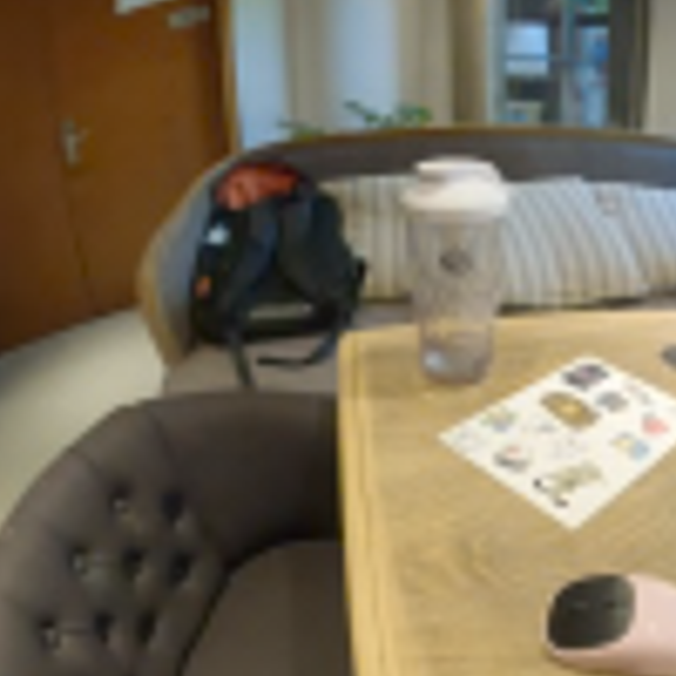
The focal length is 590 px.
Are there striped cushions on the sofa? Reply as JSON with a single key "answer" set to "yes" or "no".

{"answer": "yes"}

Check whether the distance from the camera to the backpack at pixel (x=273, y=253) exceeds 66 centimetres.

yes

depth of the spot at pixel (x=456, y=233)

49.5 centimetres

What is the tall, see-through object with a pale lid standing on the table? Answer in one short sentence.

It is a clear drink bottle with a pale lid.

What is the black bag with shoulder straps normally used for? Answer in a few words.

carrying belongings on your back

